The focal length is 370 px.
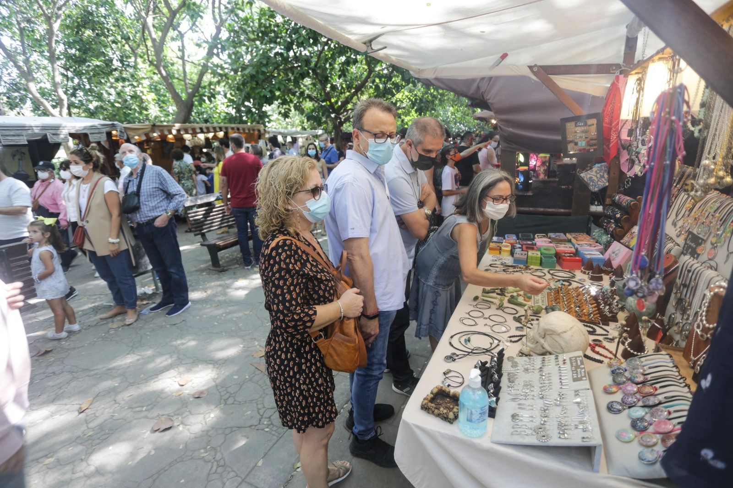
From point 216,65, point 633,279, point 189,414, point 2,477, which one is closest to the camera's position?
point 633,279

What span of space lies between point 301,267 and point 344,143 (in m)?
10.2

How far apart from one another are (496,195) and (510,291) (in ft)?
2.40

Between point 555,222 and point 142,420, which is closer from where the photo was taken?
point 142,420

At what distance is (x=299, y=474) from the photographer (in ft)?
7.48

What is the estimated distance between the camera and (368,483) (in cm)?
219

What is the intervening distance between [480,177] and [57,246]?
4536 mm

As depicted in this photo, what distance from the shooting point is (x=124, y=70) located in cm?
1362

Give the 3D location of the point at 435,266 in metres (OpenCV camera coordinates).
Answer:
(0.48, 0.16, 2.53)

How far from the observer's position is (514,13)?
228 centimetres

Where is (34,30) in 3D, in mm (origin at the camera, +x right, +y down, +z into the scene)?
(-11049, -7114, 12297)

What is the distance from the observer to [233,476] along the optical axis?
7.49ft

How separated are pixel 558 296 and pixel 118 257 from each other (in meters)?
4.39

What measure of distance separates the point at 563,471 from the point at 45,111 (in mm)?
16178

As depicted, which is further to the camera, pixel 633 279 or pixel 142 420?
pixel 142 420

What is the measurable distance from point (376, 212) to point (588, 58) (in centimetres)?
321

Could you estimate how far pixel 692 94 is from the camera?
7.29ft

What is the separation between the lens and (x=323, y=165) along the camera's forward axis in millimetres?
8258

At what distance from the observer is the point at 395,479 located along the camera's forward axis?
220 centimetres

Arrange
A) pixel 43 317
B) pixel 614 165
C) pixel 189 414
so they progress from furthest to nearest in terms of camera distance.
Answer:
1. pixel 43 317
2. pixel 614 165
3. pixel 189 414

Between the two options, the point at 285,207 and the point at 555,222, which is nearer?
the point at 285,207

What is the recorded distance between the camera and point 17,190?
4.05m

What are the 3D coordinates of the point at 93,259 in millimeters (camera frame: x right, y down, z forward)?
(-3179, 179, 4297)
